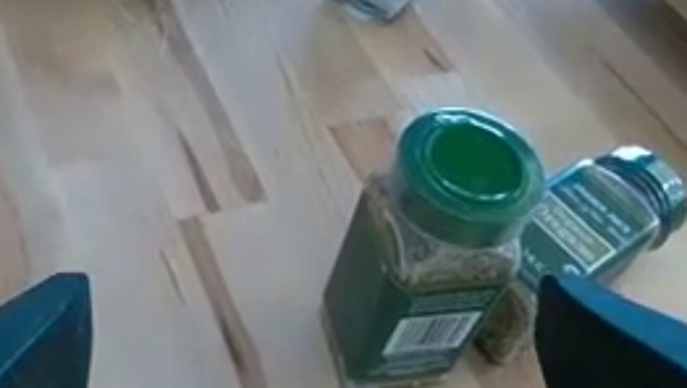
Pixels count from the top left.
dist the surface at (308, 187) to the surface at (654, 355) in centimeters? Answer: 29.7
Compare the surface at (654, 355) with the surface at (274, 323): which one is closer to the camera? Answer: surface at (654, 355)
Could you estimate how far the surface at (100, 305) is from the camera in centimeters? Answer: 31.6
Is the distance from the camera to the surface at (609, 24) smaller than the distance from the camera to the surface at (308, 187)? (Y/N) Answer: N
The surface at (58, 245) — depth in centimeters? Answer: 32.8
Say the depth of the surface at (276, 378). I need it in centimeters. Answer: 31.6
